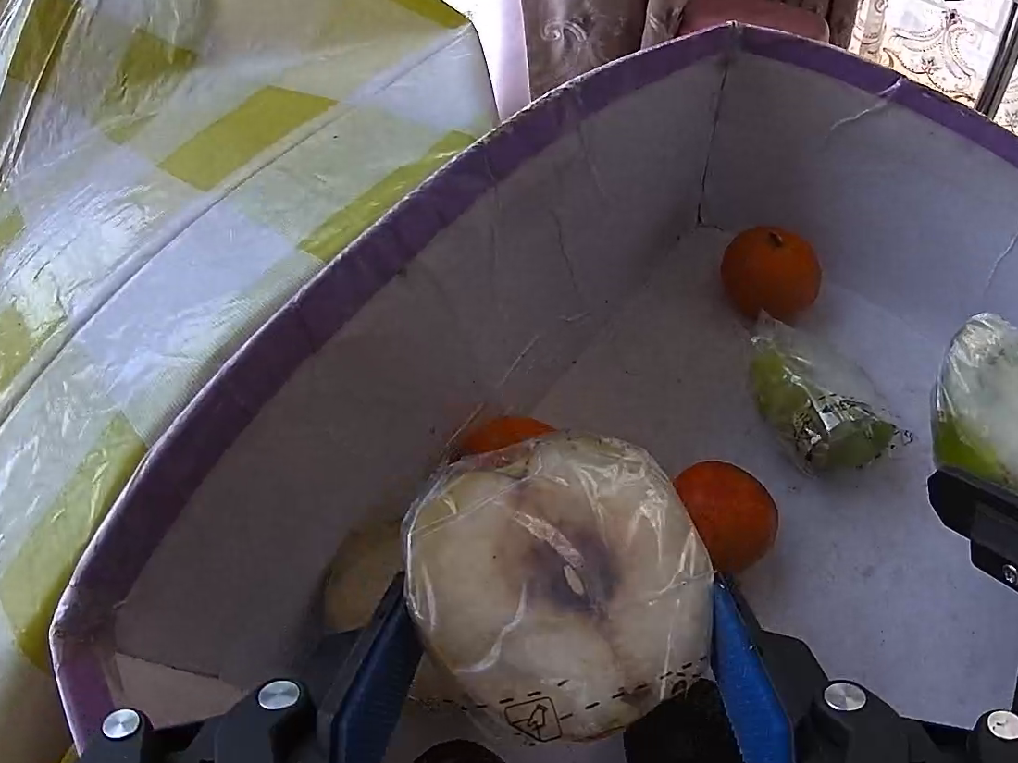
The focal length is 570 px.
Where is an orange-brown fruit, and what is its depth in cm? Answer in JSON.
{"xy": [490, 433], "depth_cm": 18.7}
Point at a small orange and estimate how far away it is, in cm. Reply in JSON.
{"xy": [737, 516], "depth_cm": 17.0}
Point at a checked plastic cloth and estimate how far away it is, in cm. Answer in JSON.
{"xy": [140, 141], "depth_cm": 16.7}
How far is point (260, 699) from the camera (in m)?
0.069
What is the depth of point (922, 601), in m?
0.180
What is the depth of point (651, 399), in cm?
22.6
